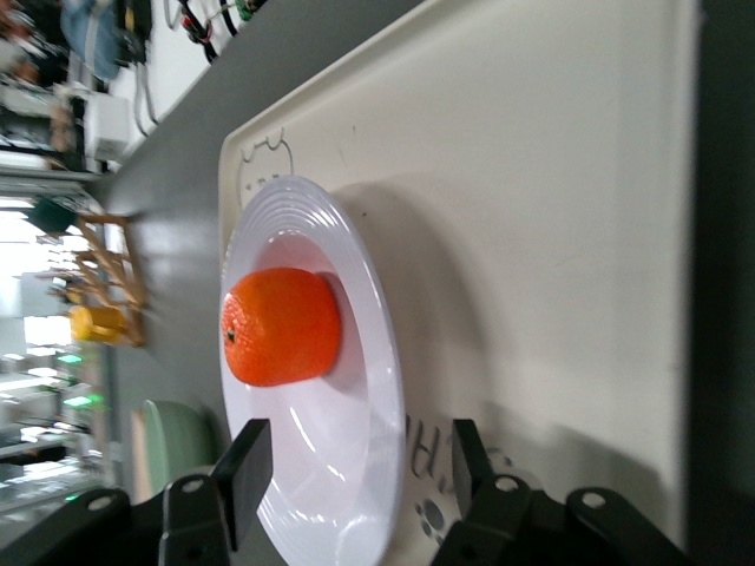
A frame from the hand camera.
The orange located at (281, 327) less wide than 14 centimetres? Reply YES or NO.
YES
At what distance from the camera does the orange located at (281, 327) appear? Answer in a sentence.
Looking through the camera, the orange located at (281, 327) is about 23.5 centimetres away.
